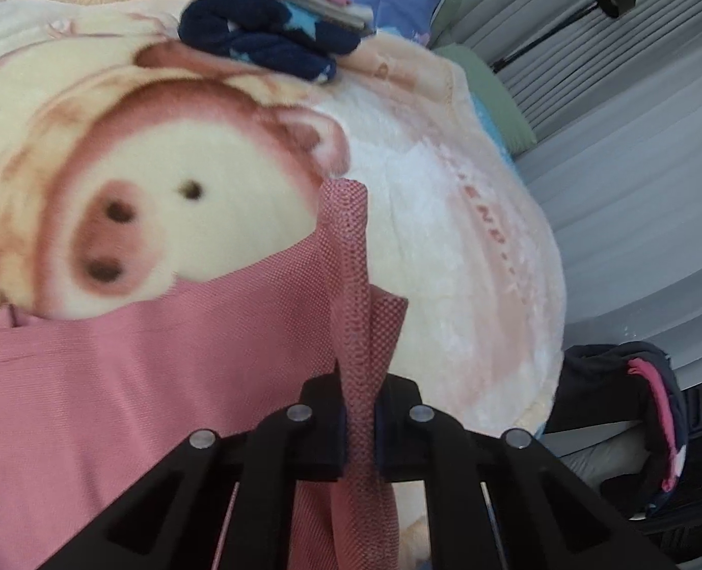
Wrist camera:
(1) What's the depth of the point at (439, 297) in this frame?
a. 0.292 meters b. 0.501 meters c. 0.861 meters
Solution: a. 0.292 meters
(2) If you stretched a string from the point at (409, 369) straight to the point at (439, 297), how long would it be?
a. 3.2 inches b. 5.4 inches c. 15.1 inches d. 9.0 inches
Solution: a. 3.2 inches
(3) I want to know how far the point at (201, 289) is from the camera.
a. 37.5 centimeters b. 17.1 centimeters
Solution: b. 17.1 centimeters
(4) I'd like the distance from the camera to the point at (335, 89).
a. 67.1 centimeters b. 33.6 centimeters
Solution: b. 33.6 centimeters
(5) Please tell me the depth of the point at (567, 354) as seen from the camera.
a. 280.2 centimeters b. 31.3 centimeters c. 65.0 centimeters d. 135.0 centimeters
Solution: c. 65.0 centimeters
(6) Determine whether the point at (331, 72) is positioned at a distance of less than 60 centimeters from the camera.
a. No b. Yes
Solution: b. Yes
